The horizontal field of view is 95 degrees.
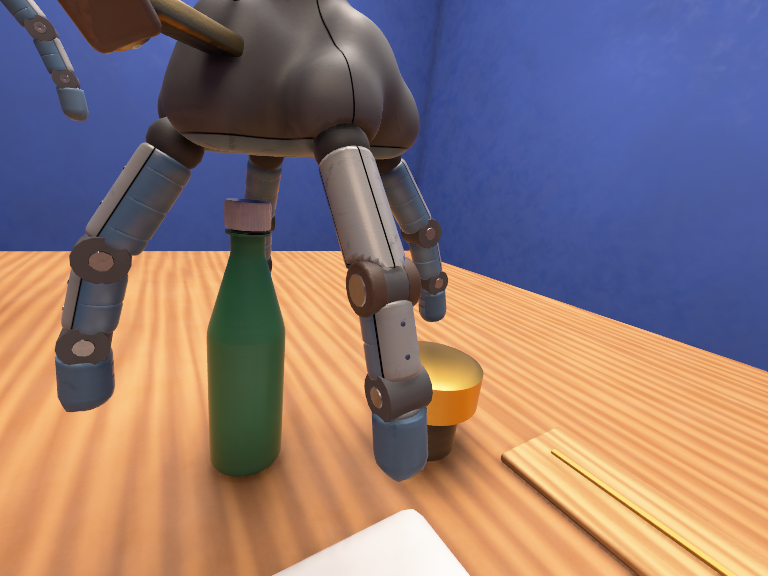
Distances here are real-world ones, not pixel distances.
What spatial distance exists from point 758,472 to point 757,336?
1047 millimetres

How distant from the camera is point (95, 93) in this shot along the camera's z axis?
1333 millimetres

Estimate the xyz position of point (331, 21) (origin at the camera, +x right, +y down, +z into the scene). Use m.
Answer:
(-0.022, -0.110, 0.146)

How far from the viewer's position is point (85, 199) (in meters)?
1.404

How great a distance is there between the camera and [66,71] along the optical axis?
347 mm

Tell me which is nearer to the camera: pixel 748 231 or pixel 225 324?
pixel 225 324

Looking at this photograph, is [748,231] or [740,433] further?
[748,231]

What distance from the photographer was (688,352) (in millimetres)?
560

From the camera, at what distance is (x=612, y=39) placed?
128.4cm

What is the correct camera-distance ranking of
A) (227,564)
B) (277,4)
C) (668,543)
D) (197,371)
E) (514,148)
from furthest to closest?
1. (514,148)
2. (197,371)
3. (668,543)
4. (227,564)
5. (277,4)

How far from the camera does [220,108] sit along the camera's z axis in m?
0.132

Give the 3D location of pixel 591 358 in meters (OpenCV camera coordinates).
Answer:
(0.290, 0.099, 0.494)

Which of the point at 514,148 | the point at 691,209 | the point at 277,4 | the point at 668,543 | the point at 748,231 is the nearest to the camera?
the point at 277,4

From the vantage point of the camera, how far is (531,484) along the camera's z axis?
25.5 centimetres

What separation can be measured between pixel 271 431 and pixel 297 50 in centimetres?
21.9

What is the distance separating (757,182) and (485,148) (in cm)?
103.8

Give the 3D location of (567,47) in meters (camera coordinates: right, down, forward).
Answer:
(0.737, -0.965, 1.418)

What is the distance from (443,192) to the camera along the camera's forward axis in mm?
2055

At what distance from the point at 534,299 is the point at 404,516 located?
0.668 metres

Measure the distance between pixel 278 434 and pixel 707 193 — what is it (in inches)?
55.97

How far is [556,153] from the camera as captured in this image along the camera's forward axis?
1482 mm

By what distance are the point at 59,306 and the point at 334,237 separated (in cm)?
161.4
